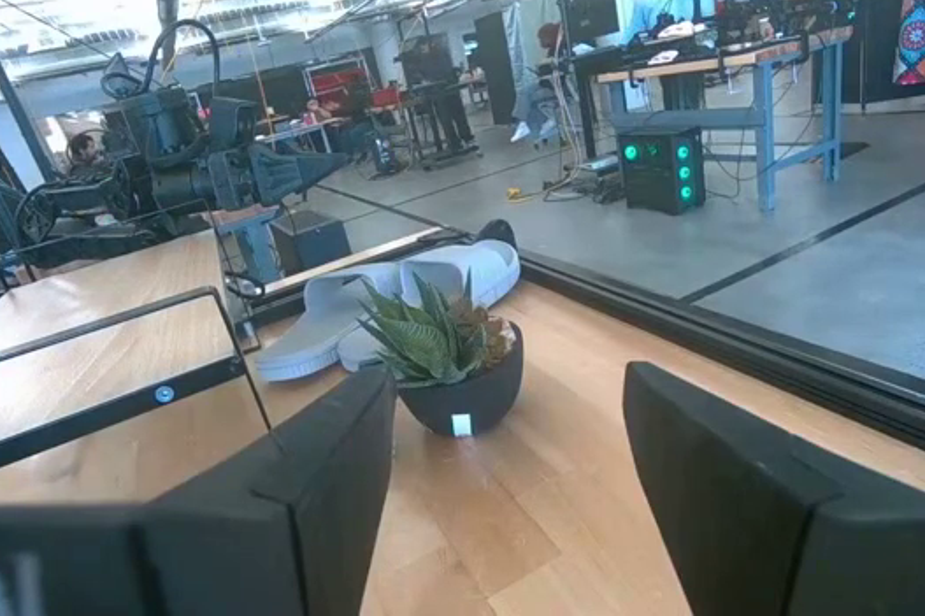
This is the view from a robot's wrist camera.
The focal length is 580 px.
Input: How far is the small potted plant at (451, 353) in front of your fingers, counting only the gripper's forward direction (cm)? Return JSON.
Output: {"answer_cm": 24.5}
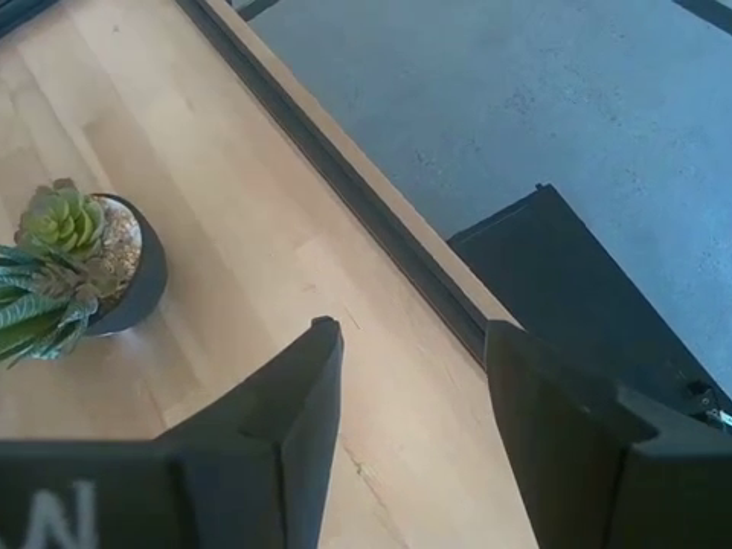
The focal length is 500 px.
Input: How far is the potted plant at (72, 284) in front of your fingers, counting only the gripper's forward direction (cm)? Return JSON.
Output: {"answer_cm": 17.6}
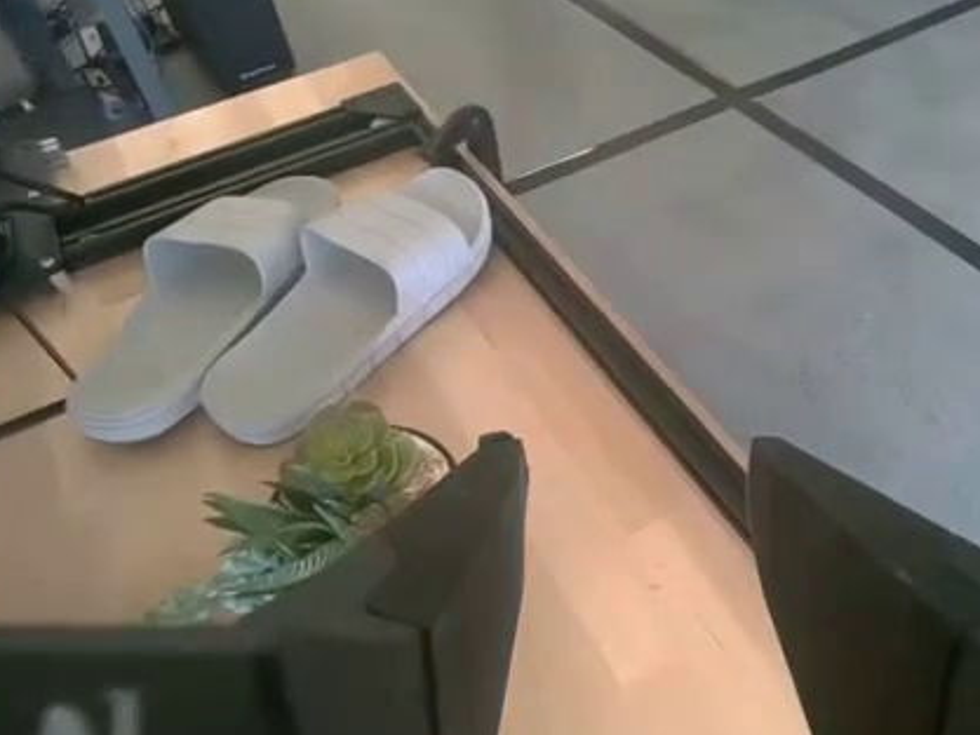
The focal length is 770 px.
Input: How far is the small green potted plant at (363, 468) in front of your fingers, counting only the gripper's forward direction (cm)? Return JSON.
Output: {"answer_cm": 24.2}
